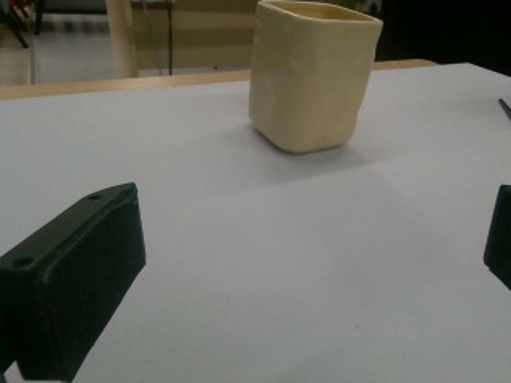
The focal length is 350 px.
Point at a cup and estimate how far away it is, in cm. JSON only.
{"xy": [313, 45], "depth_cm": 24.6}
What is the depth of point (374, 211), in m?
0.25
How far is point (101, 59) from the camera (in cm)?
262.5
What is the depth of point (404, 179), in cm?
29.5
